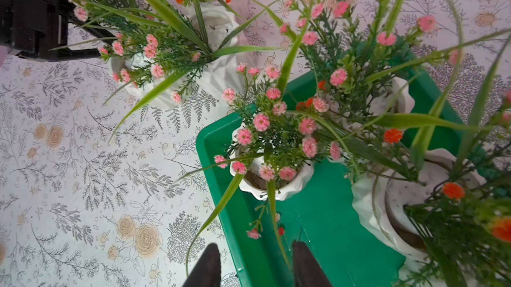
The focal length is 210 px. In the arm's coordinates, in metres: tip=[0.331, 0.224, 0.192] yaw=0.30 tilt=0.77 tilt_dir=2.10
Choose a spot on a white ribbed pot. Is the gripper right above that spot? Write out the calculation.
White ribbed pot: pixel (259, 192)
Spot straight below the gripper: (285, 223)
Offset right in the image ≈ -0.018 m
Offset up in the image ≈ 0.031 m
Image right, in the arm's axes = (cos(yaw), sin(yaw)) = (cos(0.30), sin(0.30)) = (0.955, 0.296)
Image up, in the arm's axes = (-sin(yaw), cos(yaw)) = (-0.296, 0.955)
Move = offset right × image right + offset up × image up = -0.018 × (0.955, 0.296) + 0.031 × (-0.296, 0.955) = (-0.026, 0.024) m
Target = tip + move = (0.331, 0.224) + (-0.026, 0.024) = (0.305, 0.248) m
Distance to move = √((-0.026)² + 0.024²) = 0.035 m
Lined up (within 0.02 m)? 0.035 ≥ 0.02, so no
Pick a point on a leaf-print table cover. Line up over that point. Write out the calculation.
Leaf-print table cover: pixel (80, 218)
Spot straight below the gripper: (285, 223)
Offset right in the image ≈ -0.324 m
Offset up in the image ≈ -0.005 m (measured parallel to the ground, though from here the point appears above the landing spot)
Image right, in the arm's axes = (cos(yaw), sin(yaw)) = (cos(0.30), sin(0.30)) = (0.955, 0.296)
Image up, in the arm's axes = (-sin(yaw), cos(yaw)) = (-0.296, 0.955)
Move = offset right × image right + offset up × image up = -0.324 × (0.955, 0.296) + (-0.005) × (-0.296, 0.955) = (-0.308, -0.101) m
Target = tip + move = (0.331, 0.224) + (-0.308, -0.101) = (0.023, 0.123) m
Distance to move = √((-0.308)² + (-0.101)²) = 0.324 m
Lined up before the move (within 0.02 m)? 0.324 ≥ 0.02, so no
